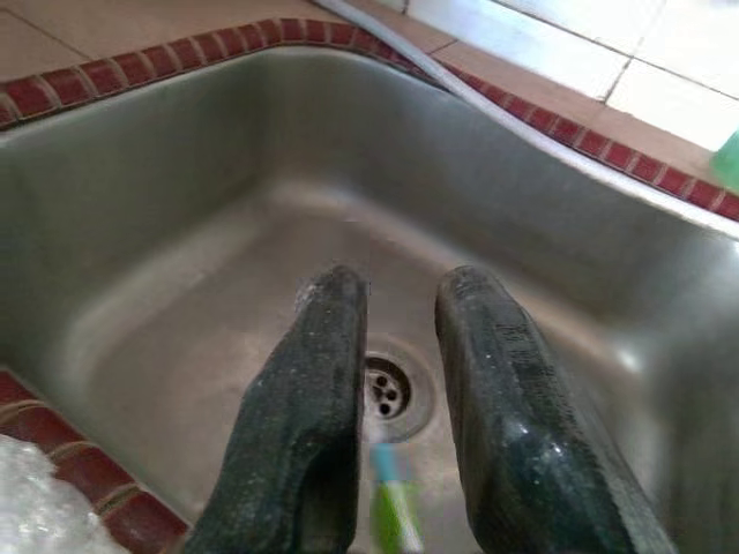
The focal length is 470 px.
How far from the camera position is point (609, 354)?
0.377m

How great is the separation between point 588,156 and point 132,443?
1.169ft

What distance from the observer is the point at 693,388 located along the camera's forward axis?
1.055 feet

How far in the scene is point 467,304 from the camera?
7.8cm

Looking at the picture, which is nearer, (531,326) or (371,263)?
(531,326)

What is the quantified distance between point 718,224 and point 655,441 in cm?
15.6

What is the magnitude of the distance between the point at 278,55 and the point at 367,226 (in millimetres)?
162

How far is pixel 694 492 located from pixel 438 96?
0.308 m

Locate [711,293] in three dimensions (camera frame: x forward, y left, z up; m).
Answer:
(0.310, -0.231, -0.016)

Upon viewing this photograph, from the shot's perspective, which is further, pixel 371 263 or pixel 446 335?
pixel 371 263

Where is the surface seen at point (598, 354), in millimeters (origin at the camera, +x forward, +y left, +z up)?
(381, -190, -70)

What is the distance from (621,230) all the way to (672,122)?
0.374 feet

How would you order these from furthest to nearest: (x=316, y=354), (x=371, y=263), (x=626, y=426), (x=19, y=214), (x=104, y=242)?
(x=371, y=263)
(x=626, y=426)
(x=104, y=242)
(x=19, y=214)
(x=316, y=354)

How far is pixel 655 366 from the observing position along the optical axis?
1.154ft

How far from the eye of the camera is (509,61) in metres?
0.401

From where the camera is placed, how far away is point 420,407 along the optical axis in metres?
0.343

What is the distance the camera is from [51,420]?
7.72 inches

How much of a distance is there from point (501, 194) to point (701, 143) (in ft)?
0.538

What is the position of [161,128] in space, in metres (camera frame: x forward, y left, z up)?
(0.293, 0.131, 0.089)

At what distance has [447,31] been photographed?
16.37 inches

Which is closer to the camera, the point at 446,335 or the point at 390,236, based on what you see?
the point at 446,335

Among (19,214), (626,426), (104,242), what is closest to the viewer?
(19,214)

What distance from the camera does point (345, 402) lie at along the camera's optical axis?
61 millimetres
